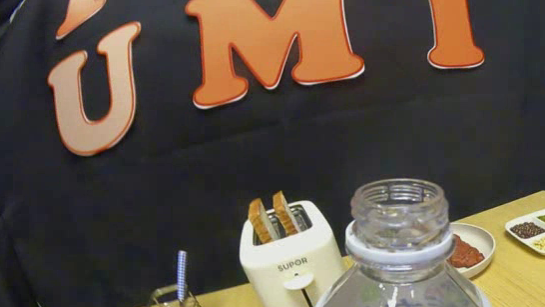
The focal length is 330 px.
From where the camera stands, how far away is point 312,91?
61.3 cm

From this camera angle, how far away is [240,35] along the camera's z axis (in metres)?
0.606

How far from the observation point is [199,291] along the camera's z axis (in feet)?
2.051

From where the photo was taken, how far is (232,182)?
2.037 feet

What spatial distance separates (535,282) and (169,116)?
0.693 m

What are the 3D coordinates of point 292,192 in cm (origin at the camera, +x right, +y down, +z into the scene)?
(3.9, 8.4, 62.2)

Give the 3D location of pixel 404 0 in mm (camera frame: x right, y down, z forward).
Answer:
(240, -395, 606)

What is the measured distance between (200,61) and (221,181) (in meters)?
0.264

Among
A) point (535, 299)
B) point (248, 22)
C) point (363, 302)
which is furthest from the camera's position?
point (248, 22)

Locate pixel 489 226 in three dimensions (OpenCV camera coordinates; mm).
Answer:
(414, 156, 515)

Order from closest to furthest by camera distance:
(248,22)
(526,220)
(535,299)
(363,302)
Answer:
(363,302), (535,299), (526,220), (248,22)

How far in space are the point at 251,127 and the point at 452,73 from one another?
17.23 inches

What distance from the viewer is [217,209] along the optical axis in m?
0.623

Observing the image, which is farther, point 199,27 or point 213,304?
point 199,27

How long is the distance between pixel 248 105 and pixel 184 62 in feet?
0.561

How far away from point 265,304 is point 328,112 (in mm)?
415

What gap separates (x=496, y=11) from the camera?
1.991 feet

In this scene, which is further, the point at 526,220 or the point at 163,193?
the point at 163,193

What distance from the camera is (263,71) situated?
60.9 centimetres

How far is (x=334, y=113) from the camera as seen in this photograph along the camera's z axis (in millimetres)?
617

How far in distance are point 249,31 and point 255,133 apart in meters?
0.229

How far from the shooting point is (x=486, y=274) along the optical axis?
360 millimetres

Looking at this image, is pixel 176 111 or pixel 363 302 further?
pixel 176 111
